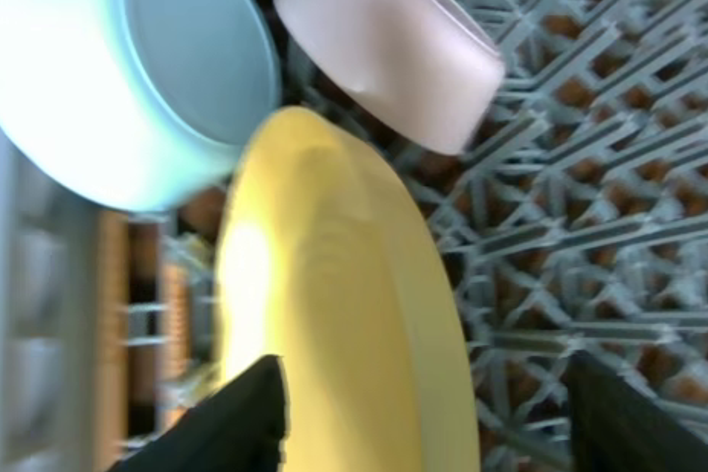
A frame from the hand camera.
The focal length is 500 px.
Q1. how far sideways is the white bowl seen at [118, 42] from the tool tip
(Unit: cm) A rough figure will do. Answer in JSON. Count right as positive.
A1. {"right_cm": -10}

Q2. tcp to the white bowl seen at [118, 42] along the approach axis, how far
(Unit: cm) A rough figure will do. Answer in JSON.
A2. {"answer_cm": 10}

